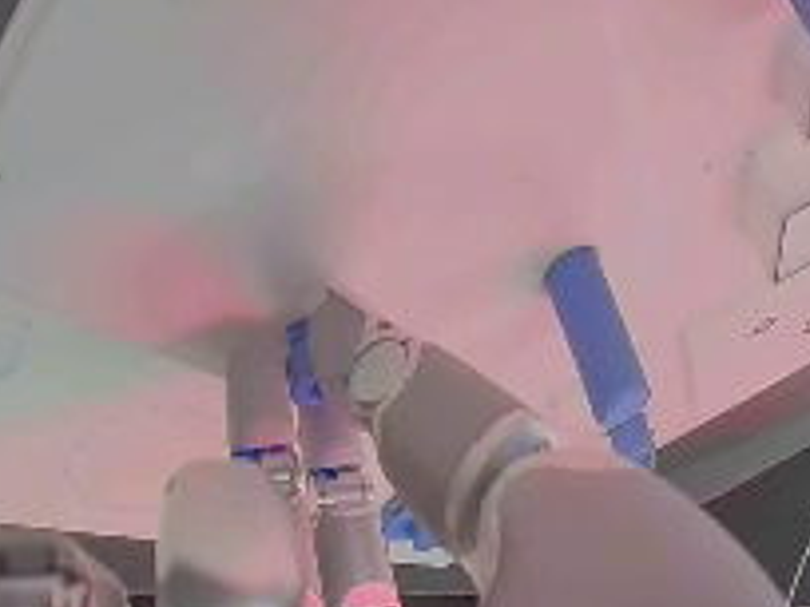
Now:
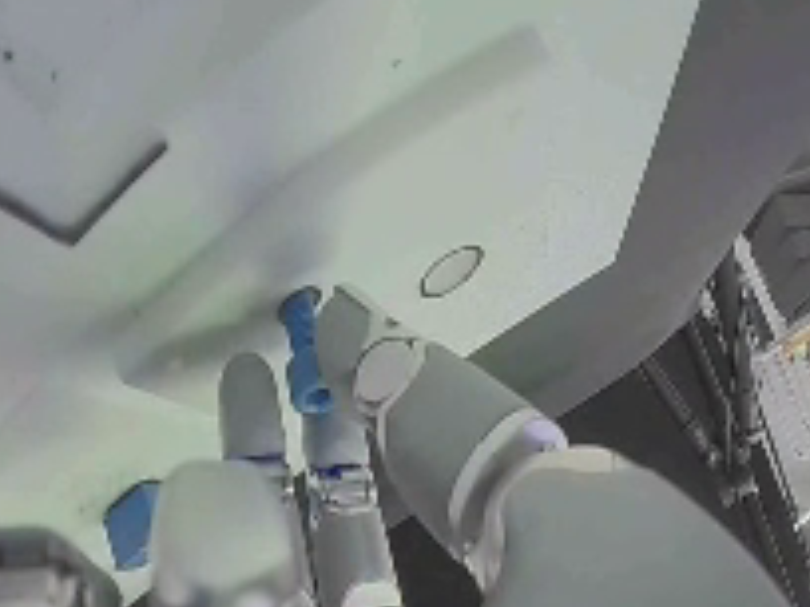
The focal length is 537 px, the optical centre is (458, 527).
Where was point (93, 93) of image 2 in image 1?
[804, 240]
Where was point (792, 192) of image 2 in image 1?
out of view
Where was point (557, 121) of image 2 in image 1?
out of view
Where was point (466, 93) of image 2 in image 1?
out of view
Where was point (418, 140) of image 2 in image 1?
out of view
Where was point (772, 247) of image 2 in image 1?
out of view
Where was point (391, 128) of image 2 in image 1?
out of view
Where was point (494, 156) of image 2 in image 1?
out of view
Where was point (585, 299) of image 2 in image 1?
out of view
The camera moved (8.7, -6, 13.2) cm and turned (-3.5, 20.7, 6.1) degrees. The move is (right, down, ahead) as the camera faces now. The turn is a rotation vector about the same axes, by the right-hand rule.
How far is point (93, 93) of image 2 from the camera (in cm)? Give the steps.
Match in image 1: (804, 240)
Lens distortion: too large to triangulate
Estimated depth ≈ 4.2 cm
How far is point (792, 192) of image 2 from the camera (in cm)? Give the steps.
Match in image 1: out of view, so can't triangulate
Estimated depth ≈ 162.0 cm
